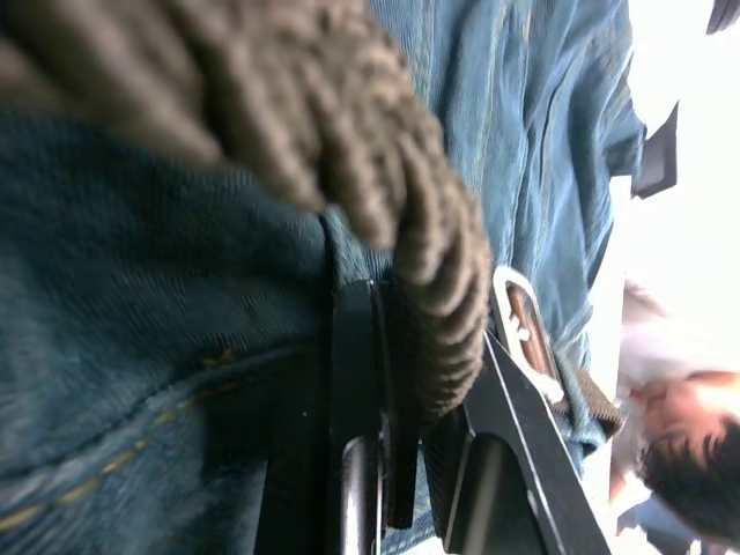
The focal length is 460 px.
How far is point (554, 291) from me, looking through this camera (millimeters)?
=> The z-distance from the camera to point (554, 291) is 204 mm.
is point (172, 389) more distant from the lens than point (575, 137)
Reply YES or NO.
=> NO
Estimate depth: point (500, 392). Measure in millimeters.
=> Looking through the camera, point (500, 392) is about 63 mm away.
How far does the camera sit from point (352, 317) (millimeters)?
=> The z-distance from the camera to point (352, 317) is 77 mm.
